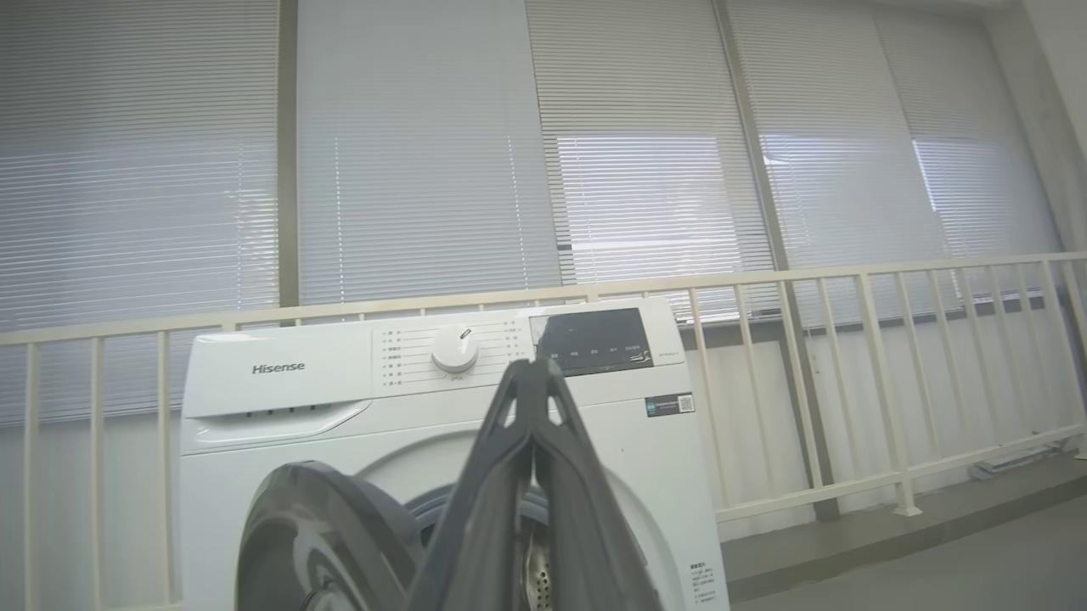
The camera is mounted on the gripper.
the white dial est. width (centimetres) ... 5.1
the white railing at 982,434–the white dial at 454,350 distance (centimetres) ... 195.1
